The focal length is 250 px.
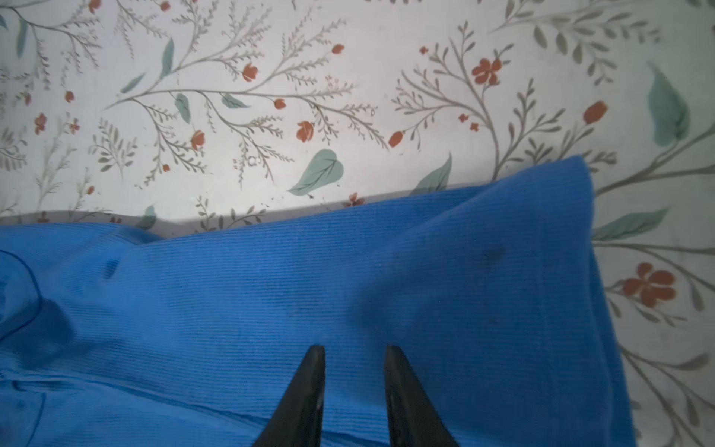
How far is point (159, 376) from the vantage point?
13.8 cm

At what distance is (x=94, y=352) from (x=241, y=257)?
12.0 cm

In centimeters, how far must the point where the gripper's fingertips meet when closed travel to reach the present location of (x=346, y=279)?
3.4

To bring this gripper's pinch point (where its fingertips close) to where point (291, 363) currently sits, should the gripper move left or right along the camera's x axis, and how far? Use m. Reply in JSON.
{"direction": "left", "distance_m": 0.030}

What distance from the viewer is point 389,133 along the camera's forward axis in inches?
5.09

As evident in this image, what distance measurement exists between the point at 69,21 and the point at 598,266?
39.8 centimetres

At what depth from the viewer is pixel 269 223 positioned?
0.13 meters

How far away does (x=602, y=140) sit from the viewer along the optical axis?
0.10m

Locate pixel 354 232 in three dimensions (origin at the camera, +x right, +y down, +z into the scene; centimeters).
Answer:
(0.0, 0.7, 12.2)

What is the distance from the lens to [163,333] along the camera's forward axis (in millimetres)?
143

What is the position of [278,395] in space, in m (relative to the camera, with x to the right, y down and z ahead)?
(-0.037, 0.079, 0.119)

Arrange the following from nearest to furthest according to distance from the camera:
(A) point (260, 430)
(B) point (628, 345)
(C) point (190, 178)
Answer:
(B) point (628, 345) < (A) point (260, 430) < (C) point (190, 178)

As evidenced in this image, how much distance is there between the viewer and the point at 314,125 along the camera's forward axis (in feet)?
0.46

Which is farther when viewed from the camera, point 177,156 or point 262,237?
point 177,156

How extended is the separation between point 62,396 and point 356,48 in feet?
0.91

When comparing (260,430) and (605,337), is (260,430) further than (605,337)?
Yes

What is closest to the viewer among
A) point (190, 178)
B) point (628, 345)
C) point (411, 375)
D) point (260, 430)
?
point (411, 375)

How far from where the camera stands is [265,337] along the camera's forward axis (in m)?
0.13

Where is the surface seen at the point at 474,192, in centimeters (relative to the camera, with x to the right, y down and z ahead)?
(5.4, -1.0, 11.3)

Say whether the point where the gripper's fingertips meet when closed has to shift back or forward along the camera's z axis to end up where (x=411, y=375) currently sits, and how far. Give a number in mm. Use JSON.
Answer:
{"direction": "back", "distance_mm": 19}

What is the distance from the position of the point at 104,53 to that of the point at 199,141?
0.12 m

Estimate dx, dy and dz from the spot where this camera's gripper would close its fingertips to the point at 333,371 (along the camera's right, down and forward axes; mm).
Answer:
(-9, 15, 18)

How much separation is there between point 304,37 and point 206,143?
8.6 cm

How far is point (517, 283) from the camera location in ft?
0.33

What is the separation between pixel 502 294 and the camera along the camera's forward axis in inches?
3.99

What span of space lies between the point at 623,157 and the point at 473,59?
2.93 inches

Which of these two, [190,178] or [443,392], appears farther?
[190,178]
